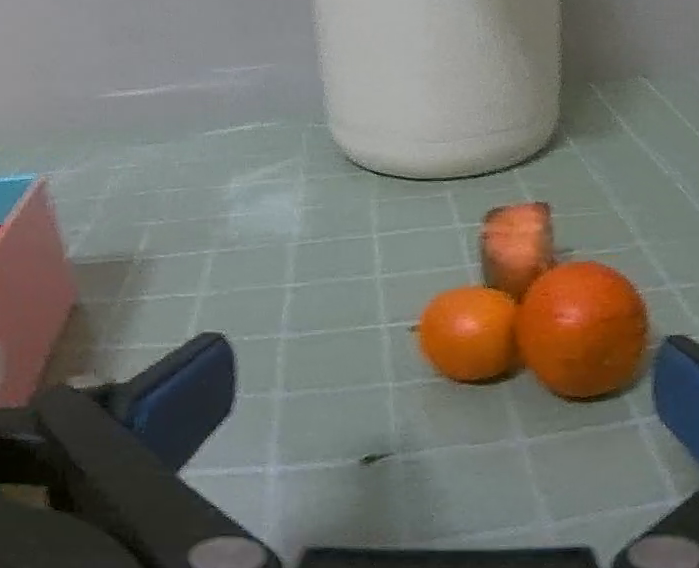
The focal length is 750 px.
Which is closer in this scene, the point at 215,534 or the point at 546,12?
the point at 215,534

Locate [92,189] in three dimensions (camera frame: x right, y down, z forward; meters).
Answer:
(-0.151, -0.051, 0.417)

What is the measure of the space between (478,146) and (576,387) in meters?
0.17

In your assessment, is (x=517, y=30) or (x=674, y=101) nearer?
(x=517, y=30)

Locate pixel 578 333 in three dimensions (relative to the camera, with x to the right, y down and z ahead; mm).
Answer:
(65, 15, 207)

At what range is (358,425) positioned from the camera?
232mm

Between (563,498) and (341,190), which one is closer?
(563,498)

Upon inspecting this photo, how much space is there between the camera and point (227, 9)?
0.47 m

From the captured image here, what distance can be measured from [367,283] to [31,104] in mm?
350

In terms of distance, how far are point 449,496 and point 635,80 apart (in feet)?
1.21

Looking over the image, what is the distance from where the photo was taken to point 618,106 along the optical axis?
428 millimetres

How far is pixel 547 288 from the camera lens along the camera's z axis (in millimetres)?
216

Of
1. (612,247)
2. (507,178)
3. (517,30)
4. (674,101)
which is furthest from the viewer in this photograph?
(674,101)

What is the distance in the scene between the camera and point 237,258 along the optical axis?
329mm

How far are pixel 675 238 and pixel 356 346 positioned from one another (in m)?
0.14

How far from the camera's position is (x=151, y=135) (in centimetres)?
48.4

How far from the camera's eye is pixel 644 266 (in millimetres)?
282

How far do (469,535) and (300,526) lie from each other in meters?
0.05

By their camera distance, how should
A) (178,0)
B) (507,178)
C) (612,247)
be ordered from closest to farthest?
1. (612,247)
2. (507,178)
3. (178,0)

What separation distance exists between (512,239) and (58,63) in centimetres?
38.6

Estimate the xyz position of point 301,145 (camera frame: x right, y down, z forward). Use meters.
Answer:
(-0.029, -0.081, 0.435)

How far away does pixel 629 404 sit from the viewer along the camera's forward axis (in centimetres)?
22.0

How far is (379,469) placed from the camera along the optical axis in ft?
0.70
